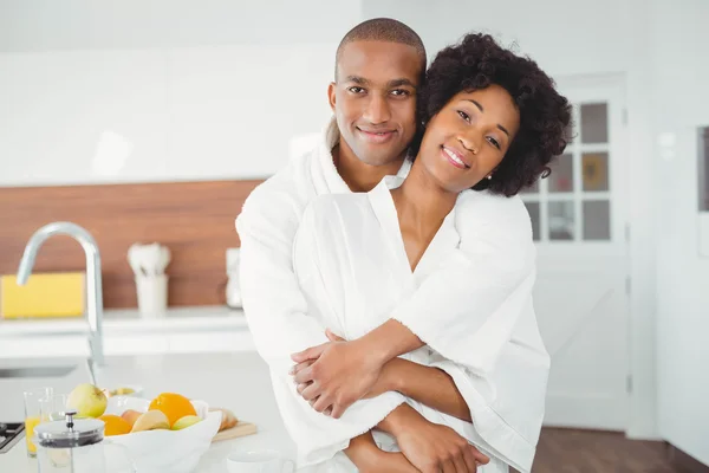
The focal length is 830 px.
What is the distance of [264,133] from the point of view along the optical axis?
4.17 m

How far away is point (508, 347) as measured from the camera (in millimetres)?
1637

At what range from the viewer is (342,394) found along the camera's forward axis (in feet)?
4.78

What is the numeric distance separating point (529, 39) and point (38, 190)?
10.0ft

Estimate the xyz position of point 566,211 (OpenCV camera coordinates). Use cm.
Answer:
(135, -16, 525)

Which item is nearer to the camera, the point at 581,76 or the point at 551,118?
the point at 551,118

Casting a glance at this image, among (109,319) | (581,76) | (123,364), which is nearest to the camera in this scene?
(123,364)

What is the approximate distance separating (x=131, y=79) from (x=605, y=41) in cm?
277

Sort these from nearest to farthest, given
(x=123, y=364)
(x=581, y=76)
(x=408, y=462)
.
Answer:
(x=408, y=462) → (x=123, y=364) → (x=581, y=76)

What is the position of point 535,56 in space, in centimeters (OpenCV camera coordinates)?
(111, -110, 505)

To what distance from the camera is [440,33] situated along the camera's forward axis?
16.8ft

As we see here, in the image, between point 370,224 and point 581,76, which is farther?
point 581,76

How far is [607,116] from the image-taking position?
16.7ft

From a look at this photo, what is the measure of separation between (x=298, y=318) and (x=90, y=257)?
40.6 inches

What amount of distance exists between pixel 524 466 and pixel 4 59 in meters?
3.58

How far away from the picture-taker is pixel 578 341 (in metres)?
5.17

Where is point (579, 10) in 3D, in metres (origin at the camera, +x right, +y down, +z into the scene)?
(1.36, -1.36, 4.98)

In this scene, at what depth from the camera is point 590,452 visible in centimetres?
479

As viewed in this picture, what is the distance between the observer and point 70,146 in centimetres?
422

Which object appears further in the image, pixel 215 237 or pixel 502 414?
pixel 215 237

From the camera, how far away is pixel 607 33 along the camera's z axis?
4.95 meters

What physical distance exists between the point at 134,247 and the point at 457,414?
10.9 feet

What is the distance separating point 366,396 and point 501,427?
0.95 feet
